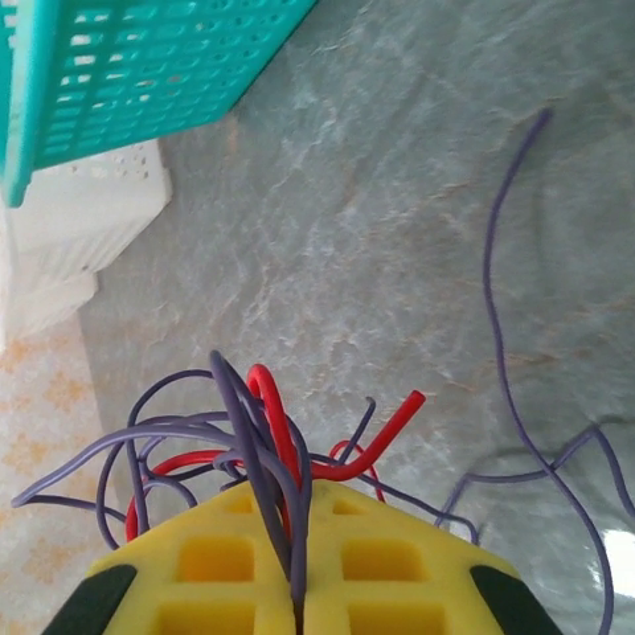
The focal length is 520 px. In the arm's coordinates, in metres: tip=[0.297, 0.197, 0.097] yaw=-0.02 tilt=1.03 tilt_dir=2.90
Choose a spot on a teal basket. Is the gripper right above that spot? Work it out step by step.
Teal basket: at (82, 78)
Going straight down, the gripper lands at: (567, 404)
Error right in the picture ≈ -0.118 m
Error up in the picture ≈ 0.088 m
Picture right, in the arm's axes = (cos(yaw), sin(yaw)) = (cos(-0.02), sin(-0.02)) = (1.000, -0.020)
Picture up, in the arm's axes = (-sin(yaw), cos(yaw)) = (0.020, 1.000)
Move = error right × picture right + error up × picture up = -0.118 × (1.000, -0.020) + 0.088 × (0.020, 1.000) = (-0.116, 0.090) m
New position = tip + move = (0.297, 0.197) + (-0.116, 0.090) = (0.181, 0.287) m
Length of the move = √((-0.116)² + 0.090²) = 0.147 m
Lined up (within 0.02 m)? 0.147 ≥ 0.02, so no
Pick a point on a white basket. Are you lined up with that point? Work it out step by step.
White basket: at (41, 250)
Going straight down, the gripper lands at: (567, 404)
Error right in the picture ≈ -0.254 m
Error up in the picture ≈ 0.018 m
Picture right, in the arm's axes = (cos(yaw), sin(yaw)) = (cos(-0.02), sin(-0.02)) = (1.000, -0.020)
Picture up, in the arm's axes = (-sin(yaw), cos(yaw)) = (0.020, 1.000)
Move = error right × picture right + error up × picture up = -0.254 × (1.000, -0.020) + 0.018 × (0.020, 1.000) = (-0.254, 0.023) m
New position = tip + move = (0.297, 0.197) + (-0.254, 0.023) = (0.043, 0.220) m
Length of the move = √((-0.254)² + 0.023²) = 0.255 m
Lined up (within 0.02 m)? 0.255 ≥ 0.02, so no
